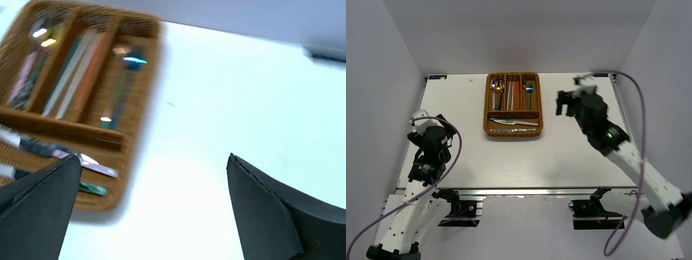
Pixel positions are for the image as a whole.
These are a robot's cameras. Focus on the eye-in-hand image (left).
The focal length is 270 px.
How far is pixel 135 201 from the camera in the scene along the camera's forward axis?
45.0cm

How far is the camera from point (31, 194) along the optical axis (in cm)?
9.3

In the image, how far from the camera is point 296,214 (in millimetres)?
75

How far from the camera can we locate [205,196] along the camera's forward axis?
45.9 cm

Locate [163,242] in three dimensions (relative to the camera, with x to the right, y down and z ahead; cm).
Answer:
(-1.5, 17.4, 42.2)

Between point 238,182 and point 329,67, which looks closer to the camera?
point 238,182

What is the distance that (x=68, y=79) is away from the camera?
542mm

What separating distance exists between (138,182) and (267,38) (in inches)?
17.35

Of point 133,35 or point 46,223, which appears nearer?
point 46,223

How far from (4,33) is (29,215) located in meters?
0.668

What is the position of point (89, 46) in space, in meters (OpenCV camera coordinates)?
(-0.180, -0.180, 0.583)

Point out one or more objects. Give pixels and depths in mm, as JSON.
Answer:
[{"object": "tray", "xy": [95, 12], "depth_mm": 568}]

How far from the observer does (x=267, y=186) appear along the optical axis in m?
0.100

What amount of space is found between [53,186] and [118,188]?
0.990 ft

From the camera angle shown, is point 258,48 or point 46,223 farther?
point 258,48

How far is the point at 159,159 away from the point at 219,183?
0.113m

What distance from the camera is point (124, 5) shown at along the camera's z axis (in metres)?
0.619

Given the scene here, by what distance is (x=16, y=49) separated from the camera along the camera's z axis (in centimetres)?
53.9
